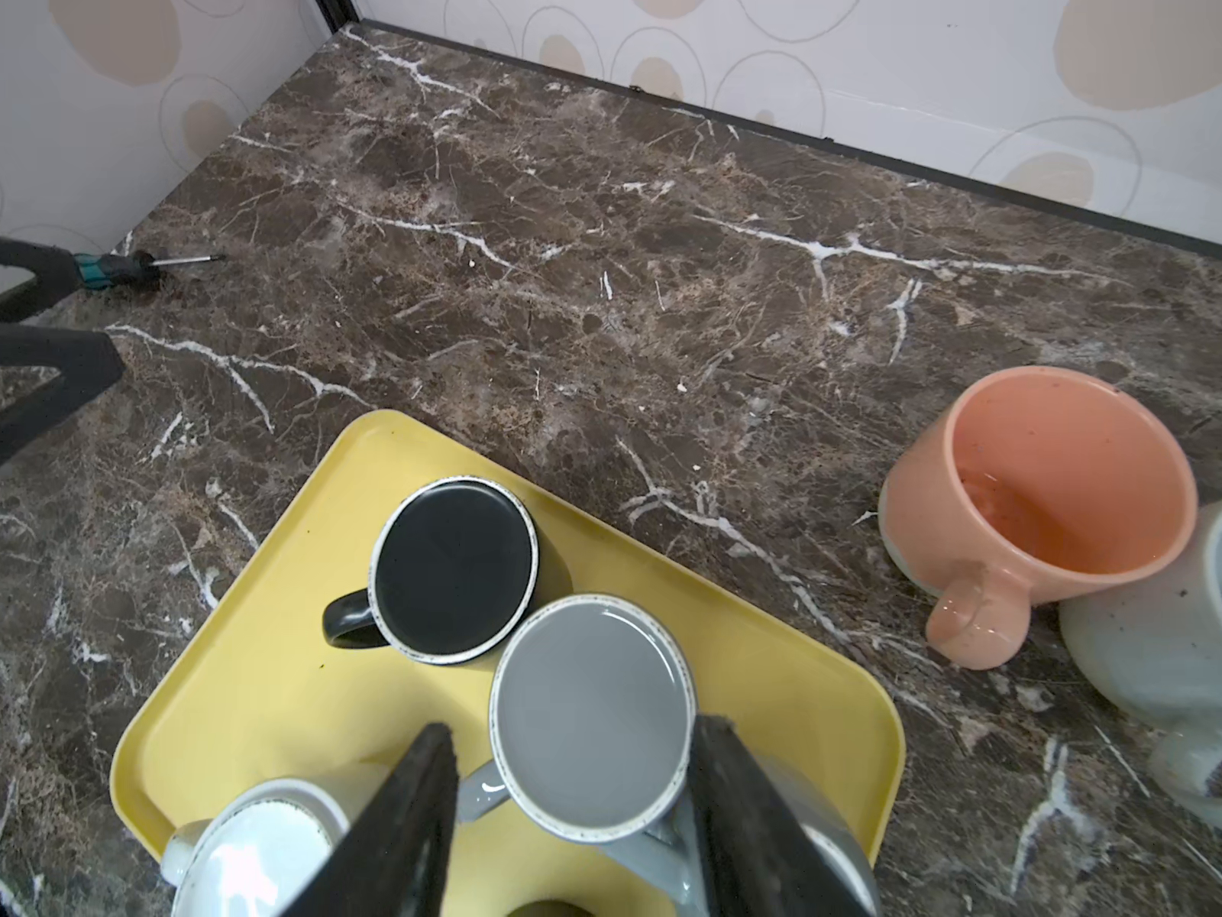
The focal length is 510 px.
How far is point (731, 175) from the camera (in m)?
0.43
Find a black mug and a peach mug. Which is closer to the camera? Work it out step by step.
Black mug: at (464, 562), depth ~ 23.1 cm
Peach mug: at (1040, 491), depth ~ 27.1 cm
Compare the depths: 23.1 < 27.1
Answer: black mug
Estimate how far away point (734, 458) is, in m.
0.33
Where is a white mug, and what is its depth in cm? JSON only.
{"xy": [1157, 651], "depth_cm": 20.9}
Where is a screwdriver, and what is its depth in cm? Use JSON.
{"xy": [134, 269], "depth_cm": 46.7}
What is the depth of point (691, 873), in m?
0.18
